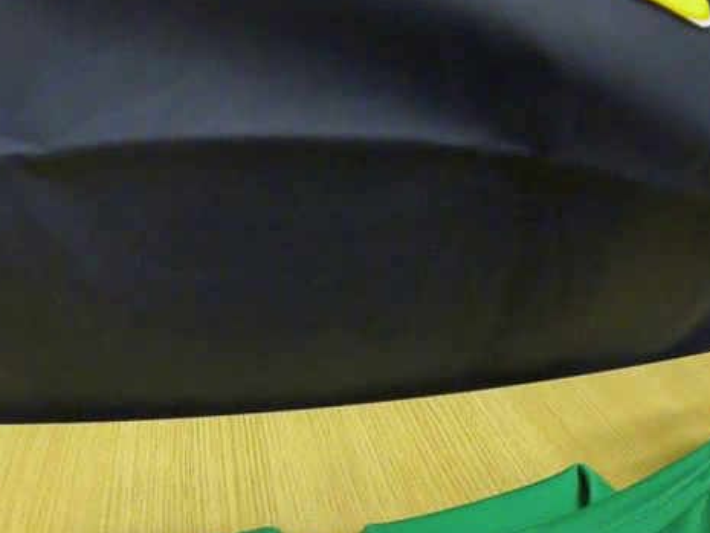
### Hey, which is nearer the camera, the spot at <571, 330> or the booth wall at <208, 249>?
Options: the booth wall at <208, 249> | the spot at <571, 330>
the booth wall at <208, 249>

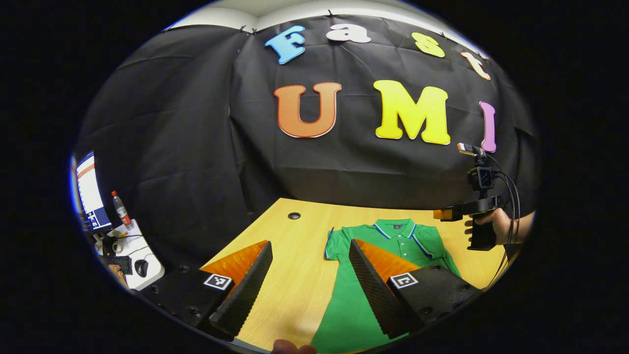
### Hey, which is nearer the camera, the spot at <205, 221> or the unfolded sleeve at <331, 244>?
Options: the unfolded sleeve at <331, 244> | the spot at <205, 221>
the unfolded sleeve at <331, 244>

